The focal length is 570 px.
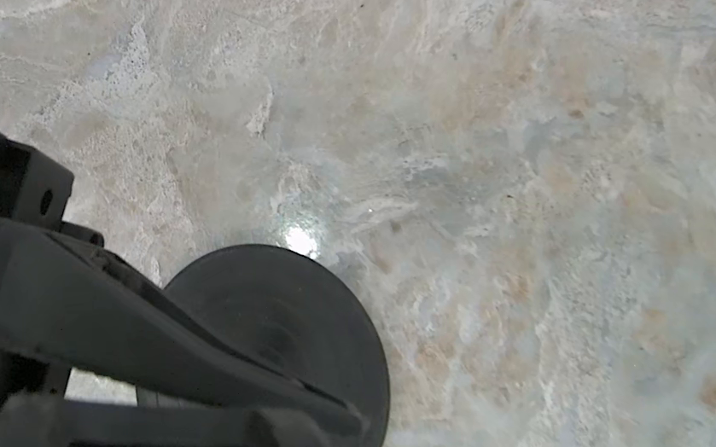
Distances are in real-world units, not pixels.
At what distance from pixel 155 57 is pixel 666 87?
24.0cm

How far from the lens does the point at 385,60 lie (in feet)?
0.983

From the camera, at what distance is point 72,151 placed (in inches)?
10.81

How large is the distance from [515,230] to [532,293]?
0.026 metres

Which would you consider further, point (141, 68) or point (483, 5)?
point (483, 5)

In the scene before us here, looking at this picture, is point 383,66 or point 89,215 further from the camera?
point 383,66

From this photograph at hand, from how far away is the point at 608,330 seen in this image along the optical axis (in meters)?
0.302

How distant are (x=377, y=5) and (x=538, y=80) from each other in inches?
3.19

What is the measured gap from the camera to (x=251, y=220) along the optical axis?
0.934ft

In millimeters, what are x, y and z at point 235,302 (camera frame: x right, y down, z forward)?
(-60, 36, 277)

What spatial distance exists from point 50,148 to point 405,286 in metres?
0.189

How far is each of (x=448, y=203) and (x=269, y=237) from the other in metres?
0.085

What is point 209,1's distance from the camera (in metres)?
0.290

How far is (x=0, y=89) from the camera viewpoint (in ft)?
0.889

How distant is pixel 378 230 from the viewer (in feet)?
0.959

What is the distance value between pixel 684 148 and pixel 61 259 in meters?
0.289

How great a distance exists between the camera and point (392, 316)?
290 millimetres

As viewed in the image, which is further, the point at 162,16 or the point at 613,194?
the point at 613,194

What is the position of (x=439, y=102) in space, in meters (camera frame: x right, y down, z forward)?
(0.035, -0.056, 0.301)

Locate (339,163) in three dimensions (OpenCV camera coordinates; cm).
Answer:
(-1.1, -2.8, 29.2)

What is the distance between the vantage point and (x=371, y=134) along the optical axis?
0.295m
